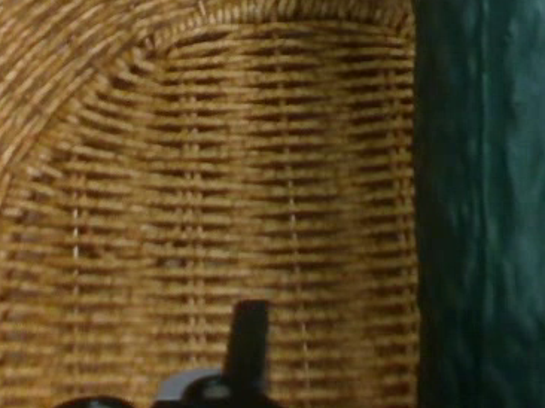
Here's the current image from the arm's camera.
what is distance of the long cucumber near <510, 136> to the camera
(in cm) 16.9
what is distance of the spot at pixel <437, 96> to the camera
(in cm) 17.9
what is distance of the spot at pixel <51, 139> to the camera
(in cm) 27.1
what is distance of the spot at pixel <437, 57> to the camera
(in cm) 17.9
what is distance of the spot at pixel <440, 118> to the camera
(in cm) 17.8
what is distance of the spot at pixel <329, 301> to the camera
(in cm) 25.0
